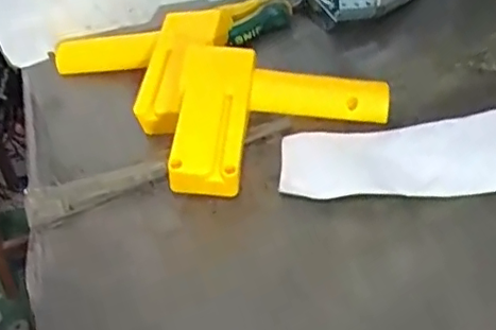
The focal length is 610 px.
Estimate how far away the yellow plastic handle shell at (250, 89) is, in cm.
41.3
